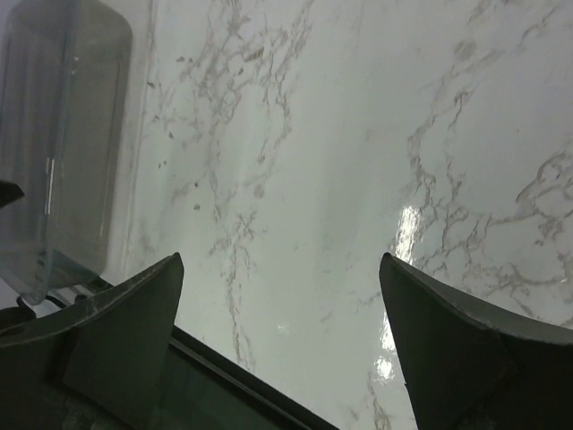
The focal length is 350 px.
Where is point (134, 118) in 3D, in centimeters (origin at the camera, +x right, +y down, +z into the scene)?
(-20.7, -13.4, 48.0)

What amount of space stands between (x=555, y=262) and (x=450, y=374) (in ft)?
0.485

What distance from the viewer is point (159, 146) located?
437 millimetres

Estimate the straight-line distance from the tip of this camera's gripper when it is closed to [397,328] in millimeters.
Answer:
52

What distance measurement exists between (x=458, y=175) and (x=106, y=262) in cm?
48.4

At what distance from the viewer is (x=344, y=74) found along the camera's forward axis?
27.7 cm

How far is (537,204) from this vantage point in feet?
0.641

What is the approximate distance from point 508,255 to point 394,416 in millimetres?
133

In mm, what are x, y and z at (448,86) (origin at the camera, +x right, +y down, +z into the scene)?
(107, -85, 228)

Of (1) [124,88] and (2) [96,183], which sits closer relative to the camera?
(1) [124,88]

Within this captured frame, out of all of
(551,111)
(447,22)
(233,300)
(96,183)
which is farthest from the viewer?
(96,183)

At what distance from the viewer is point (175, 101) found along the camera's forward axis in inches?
16.62

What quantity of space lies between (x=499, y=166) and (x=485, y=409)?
0.574ft

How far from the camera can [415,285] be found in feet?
0.360

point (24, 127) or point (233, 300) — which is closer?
point (233, 300)

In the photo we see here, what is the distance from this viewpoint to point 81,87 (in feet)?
1.943

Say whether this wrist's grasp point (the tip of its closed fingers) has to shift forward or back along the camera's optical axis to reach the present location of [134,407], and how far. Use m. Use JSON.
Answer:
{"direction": "back", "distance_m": 0.048}

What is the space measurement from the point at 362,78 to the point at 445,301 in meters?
0.217

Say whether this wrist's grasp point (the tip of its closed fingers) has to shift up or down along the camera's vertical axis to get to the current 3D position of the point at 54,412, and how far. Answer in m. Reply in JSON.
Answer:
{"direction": "down", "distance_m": 0.018}

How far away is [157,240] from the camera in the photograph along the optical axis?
0.432 metres

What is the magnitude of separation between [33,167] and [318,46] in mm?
600

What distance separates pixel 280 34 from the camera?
322 mm

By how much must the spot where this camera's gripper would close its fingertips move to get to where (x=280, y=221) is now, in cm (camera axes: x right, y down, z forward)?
(-0.2, -1.6, 16.2)

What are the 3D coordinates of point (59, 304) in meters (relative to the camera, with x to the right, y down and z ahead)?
(-0.338, 0.132, 0.519)

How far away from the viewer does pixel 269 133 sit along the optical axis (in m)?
0.323

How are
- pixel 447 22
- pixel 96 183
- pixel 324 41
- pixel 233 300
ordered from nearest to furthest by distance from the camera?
pixel 447 22, pixel 324 41, pixel 233 300, pixel 96 183

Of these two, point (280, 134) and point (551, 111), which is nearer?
point (551, 111)
